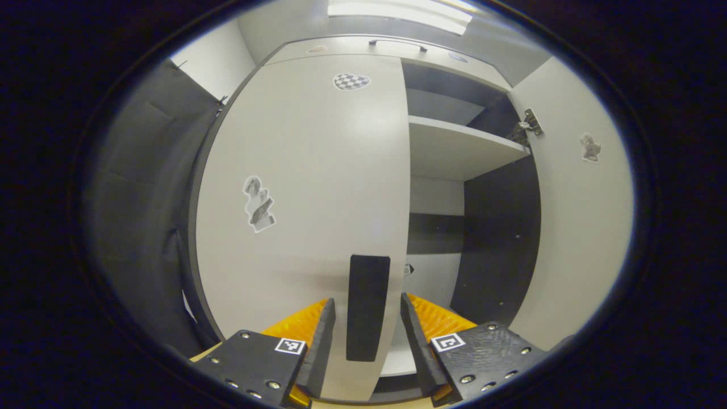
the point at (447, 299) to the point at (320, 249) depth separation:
11.5 inches
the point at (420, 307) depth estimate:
4.3 inches
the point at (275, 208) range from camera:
6.7 inches
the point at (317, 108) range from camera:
7.3 inches
